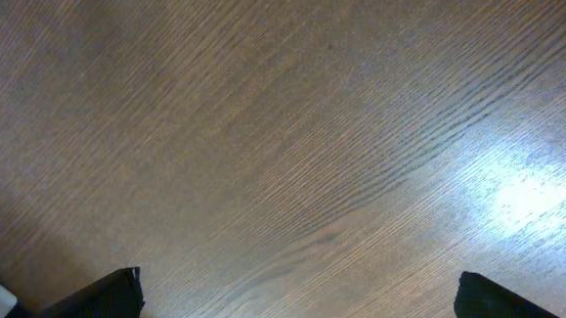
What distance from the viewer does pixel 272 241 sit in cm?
29.5

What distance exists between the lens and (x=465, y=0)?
0.22m

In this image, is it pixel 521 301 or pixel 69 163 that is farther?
pixel 69 163

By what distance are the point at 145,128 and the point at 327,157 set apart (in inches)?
5.93

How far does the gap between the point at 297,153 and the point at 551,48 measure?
0.20 meters

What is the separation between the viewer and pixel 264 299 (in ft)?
1.03

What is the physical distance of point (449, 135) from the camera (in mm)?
248

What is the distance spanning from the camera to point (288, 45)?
24.5cm

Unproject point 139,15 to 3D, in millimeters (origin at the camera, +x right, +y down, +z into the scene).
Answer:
(-106, -107, 253)

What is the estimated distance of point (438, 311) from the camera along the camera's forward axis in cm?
29.4

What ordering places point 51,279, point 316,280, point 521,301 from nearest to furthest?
point 521,301 < point 316,280 < point 51,279

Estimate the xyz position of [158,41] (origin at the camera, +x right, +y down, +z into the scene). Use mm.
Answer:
(-94, -89, 256)

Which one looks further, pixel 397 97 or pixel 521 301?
pixel 397 97

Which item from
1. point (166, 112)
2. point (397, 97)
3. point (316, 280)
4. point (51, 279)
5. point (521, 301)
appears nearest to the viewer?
point (521, 301)

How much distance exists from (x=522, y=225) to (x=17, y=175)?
0.44 metres

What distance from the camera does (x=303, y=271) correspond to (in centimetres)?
30.0

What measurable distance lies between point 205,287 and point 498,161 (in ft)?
0.91

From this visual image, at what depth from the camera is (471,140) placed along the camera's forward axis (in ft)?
0.81

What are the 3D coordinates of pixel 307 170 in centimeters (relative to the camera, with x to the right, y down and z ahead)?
(2.1, 0.9, 27.2)

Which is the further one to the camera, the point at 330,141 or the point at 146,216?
the point at 146,216

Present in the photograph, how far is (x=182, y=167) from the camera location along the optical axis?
0.932 ft

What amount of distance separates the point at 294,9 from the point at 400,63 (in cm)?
8.6
